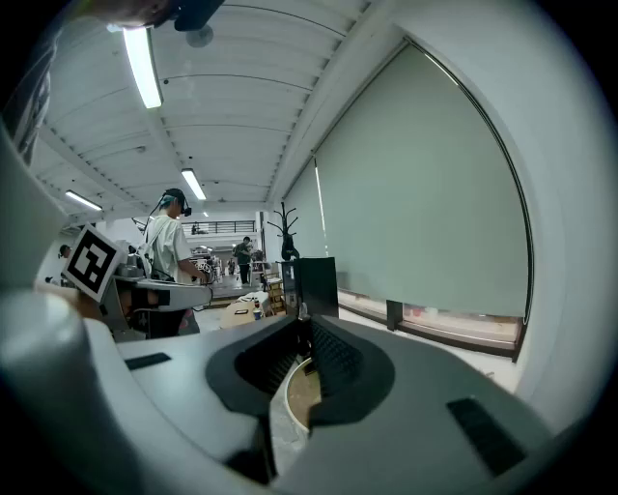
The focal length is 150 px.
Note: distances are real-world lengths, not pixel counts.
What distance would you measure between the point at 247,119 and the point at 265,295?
2992mm

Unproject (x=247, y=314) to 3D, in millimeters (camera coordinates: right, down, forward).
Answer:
(-723, 839, 1584)

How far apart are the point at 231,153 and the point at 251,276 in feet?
11.350

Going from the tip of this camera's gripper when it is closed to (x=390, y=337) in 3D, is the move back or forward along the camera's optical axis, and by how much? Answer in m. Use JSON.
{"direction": "back", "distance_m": 0.041}

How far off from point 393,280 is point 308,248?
5.091 ft

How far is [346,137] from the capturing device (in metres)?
1.341

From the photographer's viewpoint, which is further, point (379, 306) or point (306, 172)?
point (306, 172)

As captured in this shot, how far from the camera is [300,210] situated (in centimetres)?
262.5

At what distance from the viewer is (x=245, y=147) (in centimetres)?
208.6

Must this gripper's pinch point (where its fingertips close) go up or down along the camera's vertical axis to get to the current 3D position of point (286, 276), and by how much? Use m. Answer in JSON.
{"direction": "down", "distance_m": 0.253}

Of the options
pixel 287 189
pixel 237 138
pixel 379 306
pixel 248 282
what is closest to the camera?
pixel 379 306

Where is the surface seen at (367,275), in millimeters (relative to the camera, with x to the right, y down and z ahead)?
(528, 268, 1228)

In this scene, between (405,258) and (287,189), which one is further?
(287,189)

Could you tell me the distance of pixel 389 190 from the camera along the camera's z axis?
97.4 cm

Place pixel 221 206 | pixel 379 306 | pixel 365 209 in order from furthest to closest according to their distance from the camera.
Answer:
1. pixel 221 206
2. pixel 379 306
3. pixel 365 209

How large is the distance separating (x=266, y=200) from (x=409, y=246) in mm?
4219

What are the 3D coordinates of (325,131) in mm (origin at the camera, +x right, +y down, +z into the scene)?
(235, -1486, 1617)

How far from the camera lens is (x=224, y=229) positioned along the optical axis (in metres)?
4.642

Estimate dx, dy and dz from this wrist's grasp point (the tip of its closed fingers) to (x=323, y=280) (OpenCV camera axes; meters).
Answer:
(0.140, 0.264, 1.152)

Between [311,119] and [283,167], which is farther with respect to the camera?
[283,167]

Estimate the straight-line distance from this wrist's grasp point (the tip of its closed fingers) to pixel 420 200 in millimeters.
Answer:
1031

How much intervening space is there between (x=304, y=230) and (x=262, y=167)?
1.633 metres

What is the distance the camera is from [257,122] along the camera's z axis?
1.625m

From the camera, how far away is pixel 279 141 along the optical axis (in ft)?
6.877

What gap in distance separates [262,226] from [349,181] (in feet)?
13.066

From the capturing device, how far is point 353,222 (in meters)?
1.368

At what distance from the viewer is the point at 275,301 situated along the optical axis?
2832 mm
